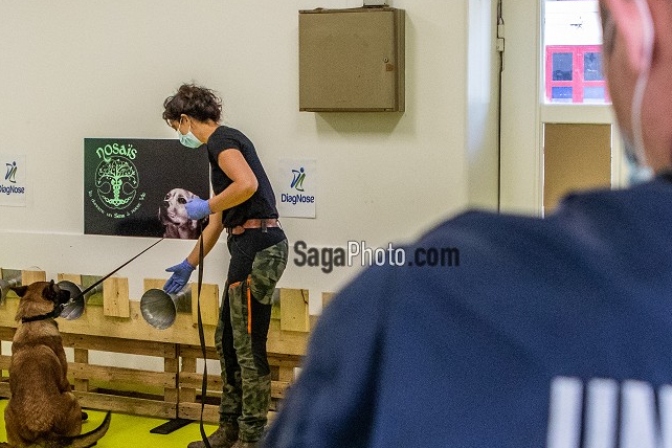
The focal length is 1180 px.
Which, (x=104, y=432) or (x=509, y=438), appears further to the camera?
(x=104, y=432)

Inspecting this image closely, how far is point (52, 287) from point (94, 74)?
5.19 feet

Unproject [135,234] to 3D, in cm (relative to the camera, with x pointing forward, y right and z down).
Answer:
(695, -117, 7)

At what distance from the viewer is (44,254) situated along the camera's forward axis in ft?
23.8

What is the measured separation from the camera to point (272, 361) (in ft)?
20.2

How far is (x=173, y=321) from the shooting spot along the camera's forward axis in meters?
6.40

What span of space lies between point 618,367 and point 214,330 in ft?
18.6

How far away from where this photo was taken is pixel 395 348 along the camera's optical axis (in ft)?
2.62

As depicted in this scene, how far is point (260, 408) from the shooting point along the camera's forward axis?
5739 mm

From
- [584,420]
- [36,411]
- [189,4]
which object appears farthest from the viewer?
[189,4]

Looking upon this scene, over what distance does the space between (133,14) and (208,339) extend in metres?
1.99

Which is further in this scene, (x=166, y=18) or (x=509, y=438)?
(x=166, y=18)

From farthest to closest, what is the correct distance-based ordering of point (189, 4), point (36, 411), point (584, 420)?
point (189, 4) > point (36, 411) > point (584, 420)

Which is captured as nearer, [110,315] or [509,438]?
[509,438]

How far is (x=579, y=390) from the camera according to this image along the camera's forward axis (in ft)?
2.48

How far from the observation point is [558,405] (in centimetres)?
76

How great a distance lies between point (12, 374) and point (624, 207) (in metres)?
5.22

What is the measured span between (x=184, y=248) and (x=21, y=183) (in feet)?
4.06

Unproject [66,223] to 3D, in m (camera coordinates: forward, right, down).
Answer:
(7.19, -1.62, 0.00)

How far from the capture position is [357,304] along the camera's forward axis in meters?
0.83

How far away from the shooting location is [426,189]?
632 centimetres

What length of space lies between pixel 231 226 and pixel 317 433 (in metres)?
5.00

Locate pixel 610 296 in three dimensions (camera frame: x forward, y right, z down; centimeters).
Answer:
(77, 18, 5)
